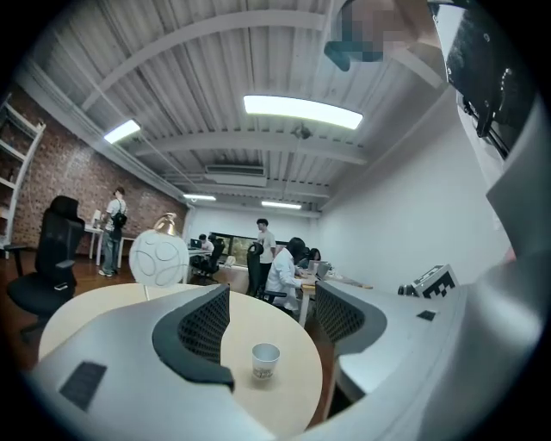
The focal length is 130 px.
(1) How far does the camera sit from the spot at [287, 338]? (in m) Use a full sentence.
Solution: From where the picture was taken, the spot at [287, 338] is about 0.42m away.
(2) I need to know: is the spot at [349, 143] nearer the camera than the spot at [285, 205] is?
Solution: yes
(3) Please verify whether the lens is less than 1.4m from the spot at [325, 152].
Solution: no
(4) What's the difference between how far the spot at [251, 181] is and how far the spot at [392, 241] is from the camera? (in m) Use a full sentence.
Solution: The range offset of the spot at [251, 181] beyond the spot at [392, 241] is 1.80m.
